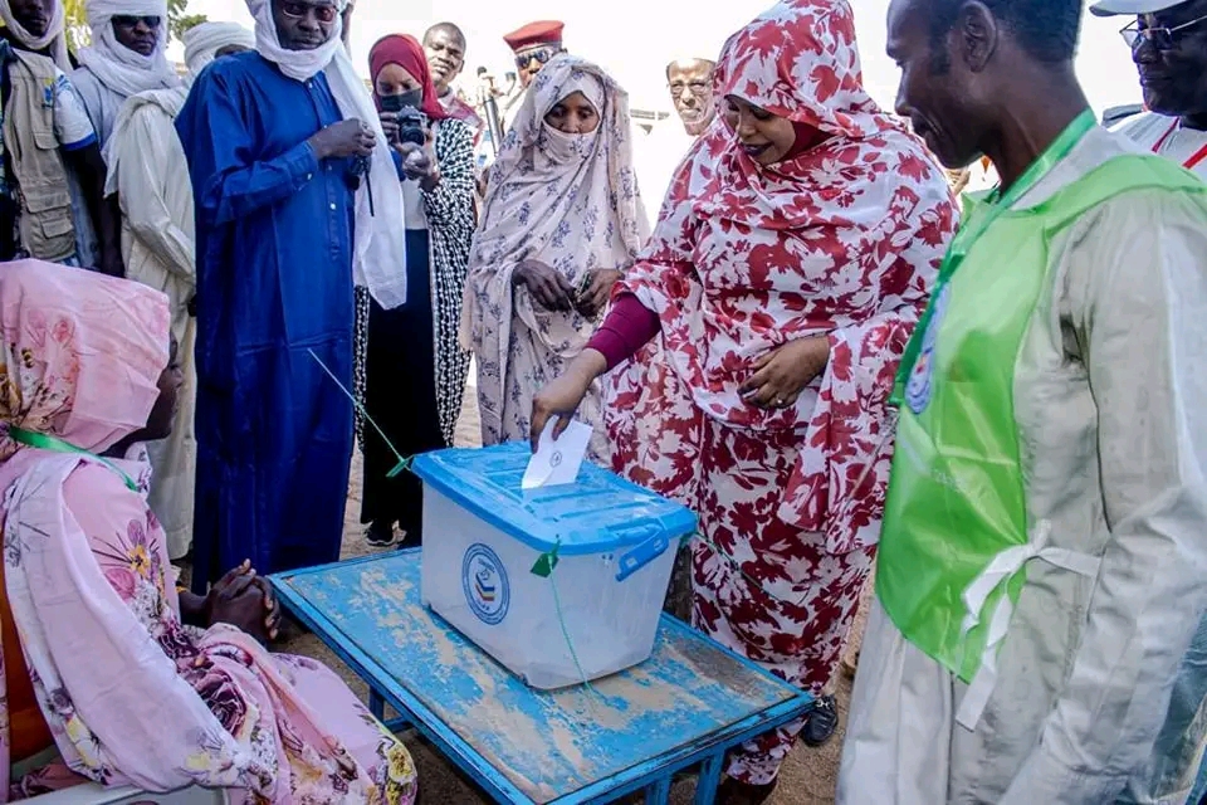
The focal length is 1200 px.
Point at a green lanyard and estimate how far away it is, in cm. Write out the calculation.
Location: (982, 225)
Endpoints: (889, 401), (1088, 110)
Apparent span = √((1088 − 889)² + (401 − 110)²) = 353 px
Actual span ≈ 45.5 cm
Depth = focal length × actual span / apparent span = 1200 × 45.5 / 353 = 154.7 cm
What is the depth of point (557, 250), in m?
3.466
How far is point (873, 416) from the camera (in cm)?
214.0
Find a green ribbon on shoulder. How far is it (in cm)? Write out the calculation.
Location: (64, 448)
Endpoints: (9, 428), (137, 484)
Apparent span = √((137 − 9)² + (484 − 428)²) = 140 px
Actual span ≈ 21.0 cm
Depth = focal length × actual span / apparent span = 1200 × 21.0 / 140 = 180.0 cm
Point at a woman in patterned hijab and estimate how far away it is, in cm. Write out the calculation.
Location: (552, 243)
Endpoints: (507, 439), (586, 62)
Apparent span = √((586 − 507)² + (439 − 62)²) = 385 px
Actual span ≈ 111.9 cm
Depth = focal length × actual span / apparent span = 1200 × 111.9 / 385 = 348.8 cm
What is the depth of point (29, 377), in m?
1.776
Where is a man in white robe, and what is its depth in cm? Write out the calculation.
Location: (169, 253)
Endpoints: (176, 559), (184, 38)
Apparent span = √((184 − 176)² + (559 − 38)²) = 521 px
Actual span ≈ 152.2 cm
Depth = focal length × actual span / apparent span = 1200 × 152.2 / 521 = 350.6 cm
